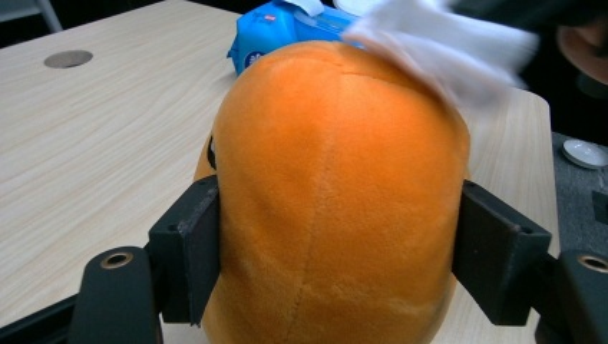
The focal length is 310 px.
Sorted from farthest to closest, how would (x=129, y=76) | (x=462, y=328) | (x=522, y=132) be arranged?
(x=129, y=76) > (x=522, y=132) > (x=462, y=328)

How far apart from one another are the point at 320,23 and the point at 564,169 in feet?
4.722

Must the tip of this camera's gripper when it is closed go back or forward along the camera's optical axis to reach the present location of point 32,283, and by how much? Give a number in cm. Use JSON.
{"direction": "forward", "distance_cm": 6.1}

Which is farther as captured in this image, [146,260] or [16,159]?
[16,159]

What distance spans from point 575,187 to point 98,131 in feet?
5.061

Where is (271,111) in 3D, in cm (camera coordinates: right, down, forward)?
(-0.7, -1.4, 7.2)

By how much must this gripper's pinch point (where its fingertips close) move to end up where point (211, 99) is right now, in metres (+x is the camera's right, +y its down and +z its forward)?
(-0.105, -0.082, 0.206)

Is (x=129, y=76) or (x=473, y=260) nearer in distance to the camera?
(x=473, y=260)

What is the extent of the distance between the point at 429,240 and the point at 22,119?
35.6 cm

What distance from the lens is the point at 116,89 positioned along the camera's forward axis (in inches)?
12.74

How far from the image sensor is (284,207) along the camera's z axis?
0.069 meters

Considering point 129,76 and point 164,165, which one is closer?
point 164,165

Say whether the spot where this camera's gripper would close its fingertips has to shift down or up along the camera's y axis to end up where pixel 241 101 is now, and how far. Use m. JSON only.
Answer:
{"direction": "up", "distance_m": 0.025}

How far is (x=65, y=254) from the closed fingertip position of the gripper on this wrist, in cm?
17.7

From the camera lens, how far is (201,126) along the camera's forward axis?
0.286 m

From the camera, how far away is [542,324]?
0.214ft

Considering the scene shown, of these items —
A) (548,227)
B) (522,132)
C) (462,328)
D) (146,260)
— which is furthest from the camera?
(522,132)

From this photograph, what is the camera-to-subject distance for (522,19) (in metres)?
0.084

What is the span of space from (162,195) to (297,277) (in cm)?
18.6

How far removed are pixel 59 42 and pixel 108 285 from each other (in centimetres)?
47.8

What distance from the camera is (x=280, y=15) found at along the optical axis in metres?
0.299

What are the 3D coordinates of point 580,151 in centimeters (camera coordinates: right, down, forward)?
(115.2, -8.8, 128.9)

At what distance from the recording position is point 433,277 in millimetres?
76

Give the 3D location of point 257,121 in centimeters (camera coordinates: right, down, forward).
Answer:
(-1.1, -1.2, 7.3)

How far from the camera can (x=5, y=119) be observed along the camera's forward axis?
10.91 inches

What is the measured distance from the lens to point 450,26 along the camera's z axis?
0.081 metres

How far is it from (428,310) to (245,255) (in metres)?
0.047
